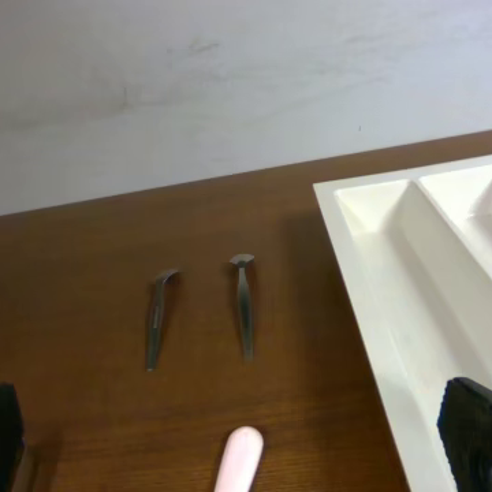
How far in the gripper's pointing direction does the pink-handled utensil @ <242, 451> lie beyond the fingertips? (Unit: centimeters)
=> Still 10.8cm.
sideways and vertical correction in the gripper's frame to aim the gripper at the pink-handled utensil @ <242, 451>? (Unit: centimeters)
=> Move the gripper 0.5cm right and 14.7cm down.
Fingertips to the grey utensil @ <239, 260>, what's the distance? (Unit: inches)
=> It's 13.3in.
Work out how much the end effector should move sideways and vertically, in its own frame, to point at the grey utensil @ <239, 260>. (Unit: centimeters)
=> Shift 0.5cm right and 12.9cm down.
